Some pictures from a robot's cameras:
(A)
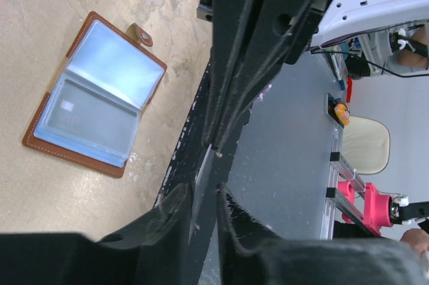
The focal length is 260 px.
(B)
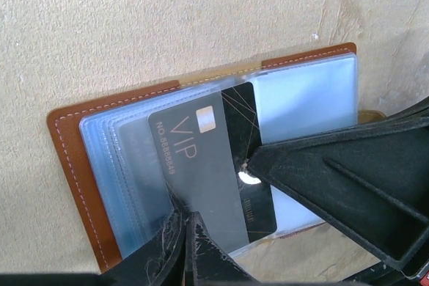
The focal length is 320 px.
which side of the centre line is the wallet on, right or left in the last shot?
left
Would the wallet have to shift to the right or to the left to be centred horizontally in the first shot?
right
